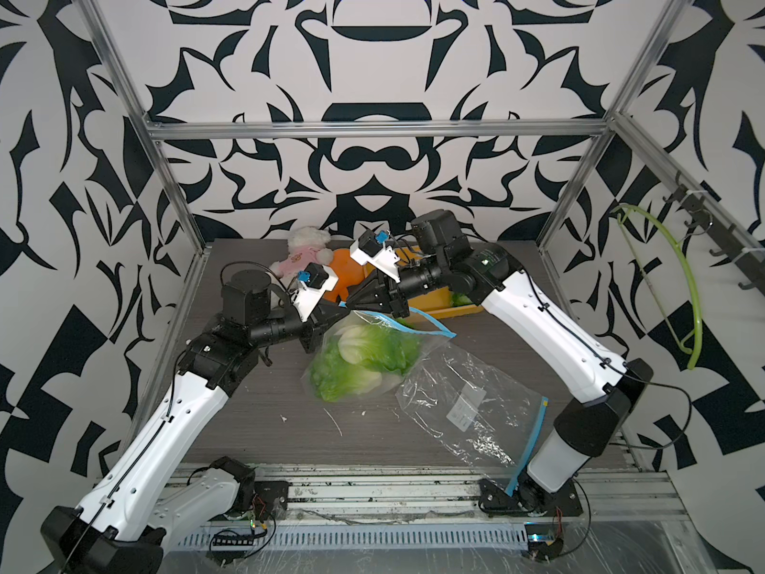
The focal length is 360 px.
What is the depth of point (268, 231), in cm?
123.6
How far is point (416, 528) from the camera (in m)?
0.724
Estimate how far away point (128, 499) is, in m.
0.390
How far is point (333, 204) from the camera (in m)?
1.146
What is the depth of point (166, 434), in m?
0.428
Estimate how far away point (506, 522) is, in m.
0.728
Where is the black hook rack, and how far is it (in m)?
(761, 272), 0.561 m
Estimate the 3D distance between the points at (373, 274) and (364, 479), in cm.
46.4
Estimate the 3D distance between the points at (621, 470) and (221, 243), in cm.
126.1
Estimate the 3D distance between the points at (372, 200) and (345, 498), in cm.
81.8
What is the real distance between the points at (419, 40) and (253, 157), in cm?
51.6
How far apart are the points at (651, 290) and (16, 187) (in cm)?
123.9
